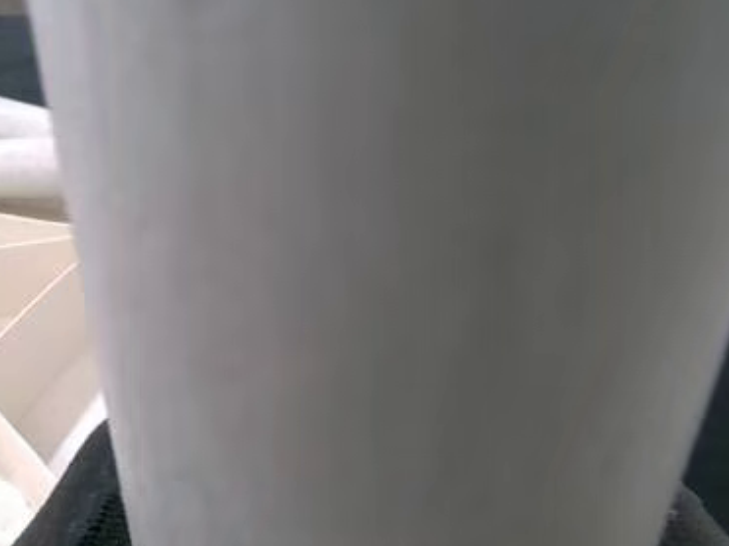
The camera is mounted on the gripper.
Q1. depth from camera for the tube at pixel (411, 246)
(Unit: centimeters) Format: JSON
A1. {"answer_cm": 4.7}

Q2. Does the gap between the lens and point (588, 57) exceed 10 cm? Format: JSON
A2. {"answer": false}

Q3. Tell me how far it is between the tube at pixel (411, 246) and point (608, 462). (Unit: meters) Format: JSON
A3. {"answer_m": 0.024}

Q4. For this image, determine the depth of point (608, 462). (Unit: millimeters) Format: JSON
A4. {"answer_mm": 58}

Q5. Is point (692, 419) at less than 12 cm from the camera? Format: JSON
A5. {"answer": true}

